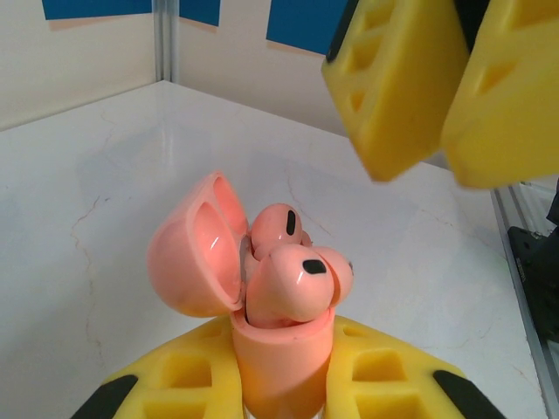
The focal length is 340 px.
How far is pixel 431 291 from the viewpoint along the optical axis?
373mm

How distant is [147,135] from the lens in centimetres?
54.6

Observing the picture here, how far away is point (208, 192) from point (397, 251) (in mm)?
377

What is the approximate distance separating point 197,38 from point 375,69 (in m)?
0.781

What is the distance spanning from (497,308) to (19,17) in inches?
28.66

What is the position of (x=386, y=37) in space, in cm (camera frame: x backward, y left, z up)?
(-8.5, -2.6, 4.2)

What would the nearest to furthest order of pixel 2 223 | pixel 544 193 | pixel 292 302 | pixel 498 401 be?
pixel 292 302
pixel 498 401
pixel 2 223
pixel 544 193

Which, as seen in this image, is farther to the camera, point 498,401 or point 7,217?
point 7,217

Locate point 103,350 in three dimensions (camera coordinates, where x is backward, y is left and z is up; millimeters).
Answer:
(-260, 135, -109)

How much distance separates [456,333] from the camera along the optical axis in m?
0.331

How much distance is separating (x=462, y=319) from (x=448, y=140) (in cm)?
35.2

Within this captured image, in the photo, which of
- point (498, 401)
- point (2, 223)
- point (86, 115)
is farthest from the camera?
point (86, 115)

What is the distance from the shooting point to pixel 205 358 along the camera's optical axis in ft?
0.221

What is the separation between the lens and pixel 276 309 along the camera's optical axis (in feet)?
0.201

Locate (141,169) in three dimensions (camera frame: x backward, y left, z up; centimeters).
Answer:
(-46.6, 18.8, 5.1)

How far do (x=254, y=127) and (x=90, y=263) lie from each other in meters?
0.402

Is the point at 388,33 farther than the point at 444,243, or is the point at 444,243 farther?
the point at 444,243

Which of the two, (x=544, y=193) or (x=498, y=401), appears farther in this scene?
(x=544, y=193)

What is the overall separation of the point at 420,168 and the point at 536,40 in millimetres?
612

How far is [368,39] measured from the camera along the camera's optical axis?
89 mm

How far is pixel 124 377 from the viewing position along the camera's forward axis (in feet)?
0.204

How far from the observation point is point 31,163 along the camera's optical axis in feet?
1.419

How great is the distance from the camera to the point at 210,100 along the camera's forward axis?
2.338ft
